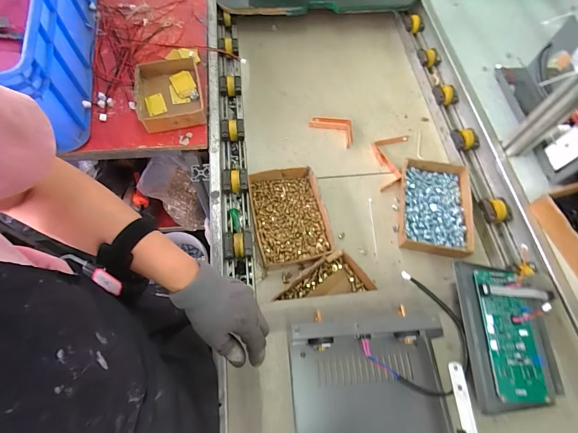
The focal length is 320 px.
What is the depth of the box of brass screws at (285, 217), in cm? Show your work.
Endpoints: (280, 169), (297, 264)
Physical span ≈ 21.0 cm
Apparent span = √((297 − 280)² + (264 − 169)²) = 97 px
Distance = focal length × physical span ÷ apparent span = 320 × 21.0 ÷ 97 = 69.3 cm
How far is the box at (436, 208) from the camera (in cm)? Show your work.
Endpoints: (436, 161), (436, 254)
Physical span ≈ 20.9 cm
Apparent span = 254 − 161 = 93 px
Distance = focal length × physical span ÷ apparent span = 320 × 20.9 ÷ 93 = 71.9 cm
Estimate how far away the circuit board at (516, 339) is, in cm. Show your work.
Endpoints: (499, 271), (525, 404)
Physical span ≈ 22.1 cm
Apparent span = √((525 − 499)² + (404 − 271)²) = 136 px
Distance = focal length × physical span ÷ apparent span = 320 × 22.1 ÷ 136 = 52.0 cm
